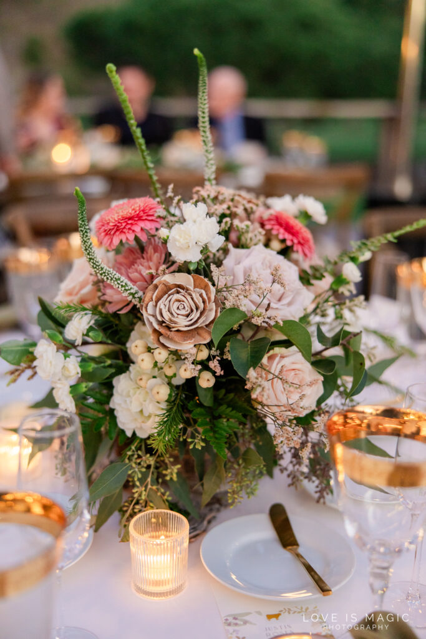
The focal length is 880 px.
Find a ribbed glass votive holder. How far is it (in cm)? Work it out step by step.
Location: (159, 553)
Edge pixels: (158, 598), (159, 510)
Apparent size = √((159 − 158)² + (598 − 510)²) = 88 px
Actual size ≈ 8.5 cm
Distance from the camera = focal length × actual size / apparent size = 880 × 8.5 / 88 = 85.0 cm
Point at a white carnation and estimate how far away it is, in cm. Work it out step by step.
Location: (135, 404)
Edge pixels: (125, 372), (145, 437)
Apparent size = √((145 − 125)² + (437 − 372)²) = 68 px
Actual size ≈ 6.8 cm
Distance from the camera = focal length × actual size / apparent size = 880 × 6.8 / 68 = 88.0 cm
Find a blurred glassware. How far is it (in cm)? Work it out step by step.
Location: (30, 284)
Edge pixels: (27, 334), (33, 248)
Apparent size = √((33 − 27)² + (334 − 248)²) = 86 px
Actual size ≈ 13.2 cm
Distance from the camera = focal length × actual size / apparent size = 880 × 13.2 / 86 = 135.1 cm
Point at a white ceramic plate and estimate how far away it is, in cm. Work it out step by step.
Location: (272, 564)
Edge pixels: (200, 551), (354, 563)
Apparent size = √((354 − 200)² + (563 − 551)²) = 154 px
Actual size ≈ 15.5 cm
Distance from the camera = focal length × actual size / apparent size = 880 × 15.5 / 154 = 88.6 cm
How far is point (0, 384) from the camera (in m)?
1.321
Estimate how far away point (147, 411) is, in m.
0.868
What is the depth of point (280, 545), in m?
0.905
